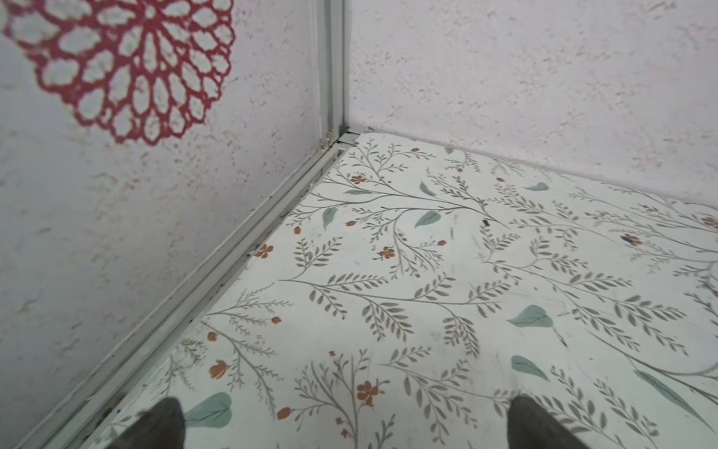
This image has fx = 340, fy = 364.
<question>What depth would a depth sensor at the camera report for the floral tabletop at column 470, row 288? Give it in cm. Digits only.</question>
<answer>26.9</answer>
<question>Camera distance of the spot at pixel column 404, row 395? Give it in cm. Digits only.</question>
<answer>21.0</answer>
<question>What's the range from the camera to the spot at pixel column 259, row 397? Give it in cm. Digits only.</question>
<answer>20.8</answer>
